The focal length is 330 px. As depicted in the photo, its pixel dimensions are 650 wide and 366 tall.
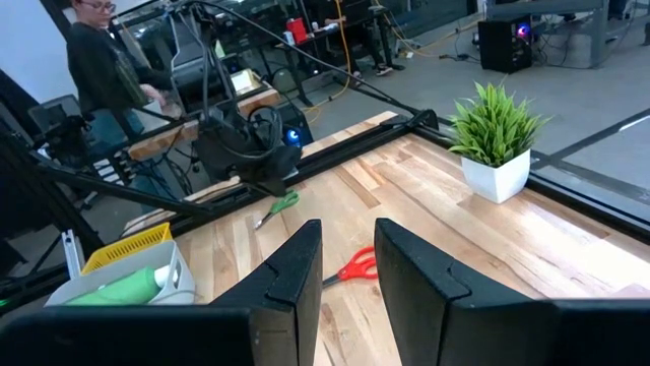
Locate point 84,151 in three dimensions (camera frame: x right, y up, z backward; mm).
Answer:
(-1160, 150, -1593)

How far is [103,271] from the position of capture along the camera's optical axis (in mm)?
506

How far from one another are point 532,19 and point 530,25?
155 mm

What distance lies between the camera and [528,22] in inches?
135.55

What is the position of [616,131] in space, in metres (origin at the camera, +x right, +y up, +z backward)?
(2.004, 0.347, -2.222)

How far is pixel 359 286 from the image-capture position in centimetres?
44.0

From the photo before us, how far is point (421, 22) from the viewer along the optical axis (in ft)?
17.979

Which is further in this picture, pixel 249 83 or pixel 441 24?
pixel 441 24

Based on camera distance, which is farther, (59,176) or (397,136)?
(397,136)

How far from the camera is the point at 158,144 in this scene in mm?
1635

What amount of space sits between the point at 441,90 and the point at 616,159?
6.541ft

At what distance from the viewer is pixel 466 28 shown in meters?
5.401

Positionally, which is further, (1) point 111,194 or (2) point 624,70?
(2) point 624,70

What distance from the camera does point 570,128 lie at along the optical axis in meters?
2.429

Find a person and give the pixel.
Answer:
(107, 62)

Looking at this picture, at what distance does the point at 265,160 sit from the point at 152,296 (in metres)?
0.253

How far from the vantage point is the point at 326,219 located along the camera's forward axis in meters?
0.597

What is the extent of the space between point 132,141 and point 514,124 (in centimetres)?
175.8
